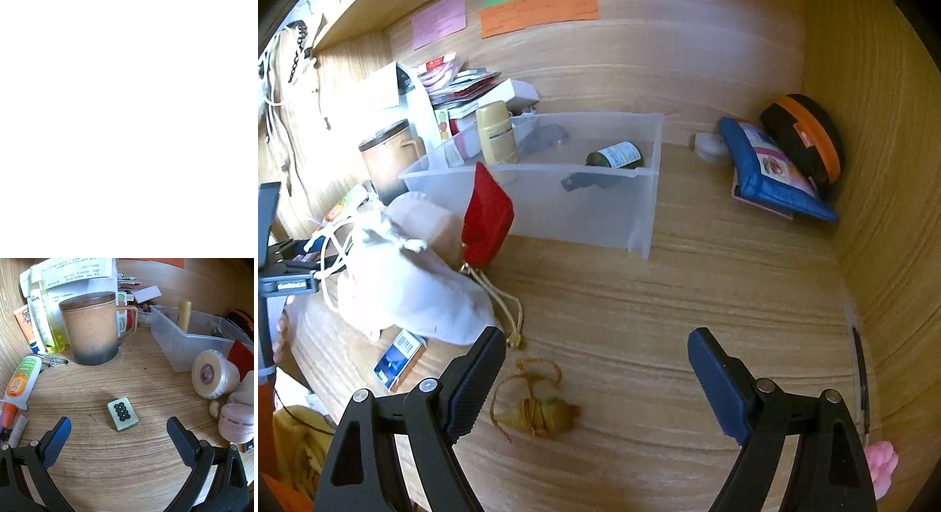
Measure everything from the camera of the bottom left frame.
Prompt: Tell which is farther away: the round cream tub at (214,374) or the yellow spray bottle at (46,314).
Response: The yellow spray bottle.

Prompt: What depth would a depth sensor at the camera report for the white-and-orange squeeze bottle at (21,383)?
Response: 5.7 inches.

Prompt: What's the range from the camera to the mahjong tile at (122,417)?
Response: 5.0 inches.

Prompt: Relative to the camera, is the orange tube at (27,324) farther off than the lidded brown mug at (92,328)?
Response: Yes.

